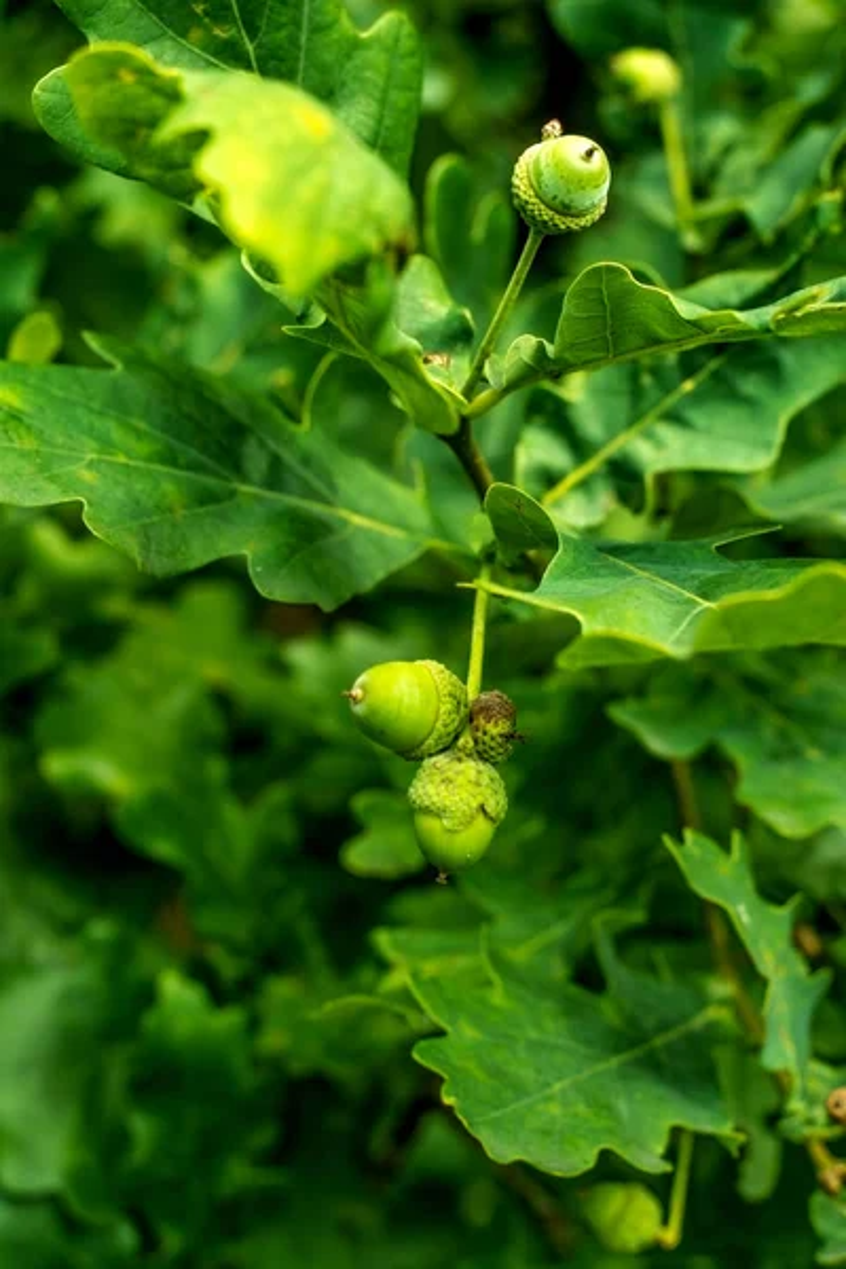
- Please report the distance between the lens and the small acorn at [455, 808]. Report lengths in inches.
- Roughly 17.4 in from the viewpoint.
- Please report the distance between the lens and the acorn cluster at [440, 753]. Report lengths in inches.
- Roughly 17.7 in from the viewpoint.
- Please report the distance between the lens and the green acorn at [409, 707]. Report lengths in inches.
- Roughly 17.1 in from the viewpoint.
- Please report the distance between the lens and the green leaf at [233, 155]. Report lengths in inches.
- Roughly 14.7 in from the viewpoint.
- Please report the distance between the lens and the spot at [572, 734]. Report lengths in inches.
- Roughly 23.7 in from the viewpoint.
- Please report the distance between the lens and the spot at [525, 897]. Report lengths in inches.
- Roughly 23.0 in from the viewpoint.
